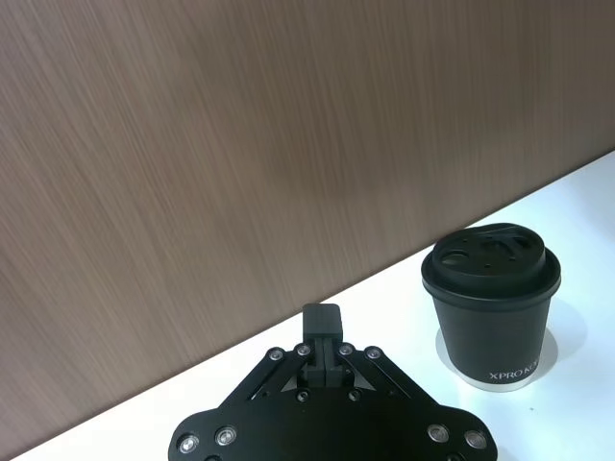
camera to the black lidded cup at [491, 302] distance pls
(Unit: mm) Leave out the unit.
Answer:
230
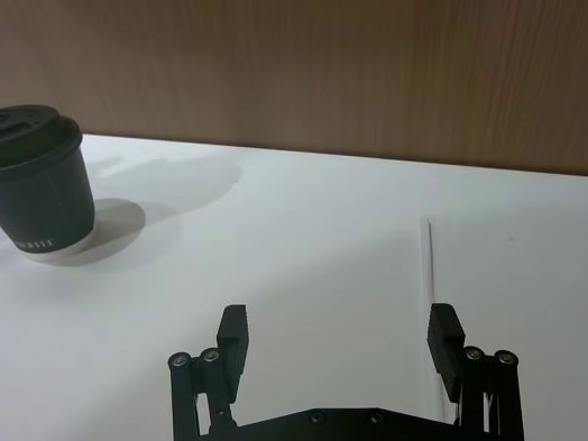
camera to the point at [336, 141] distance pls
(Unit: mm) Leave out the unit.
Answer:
472
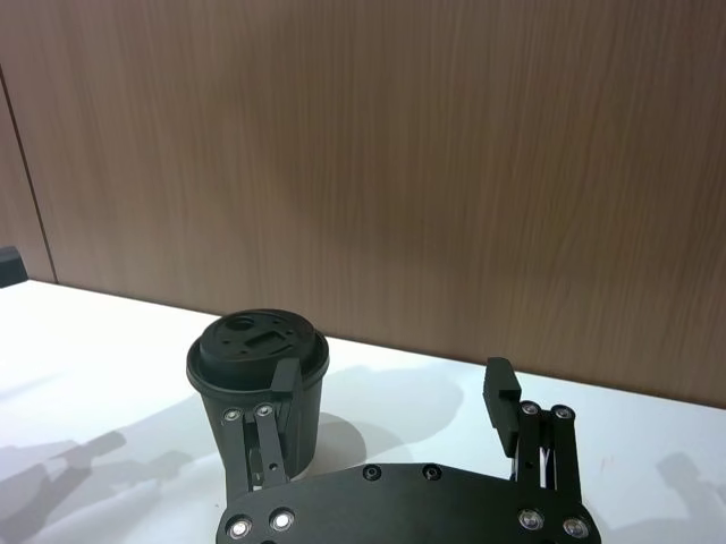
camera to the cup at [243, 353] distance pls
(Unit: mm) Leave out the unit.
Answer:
268
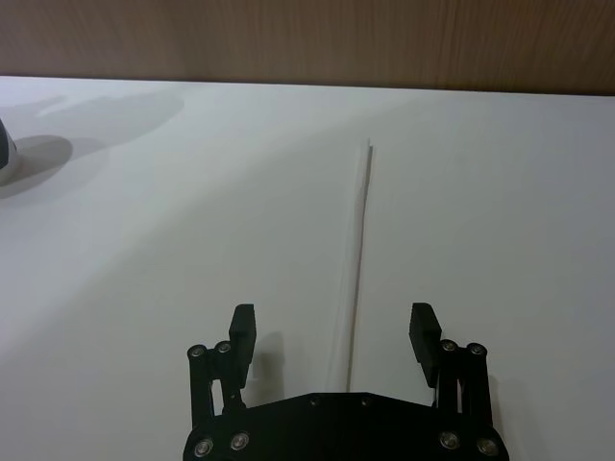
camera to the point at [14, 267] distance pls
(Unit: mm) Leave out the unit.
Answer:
236
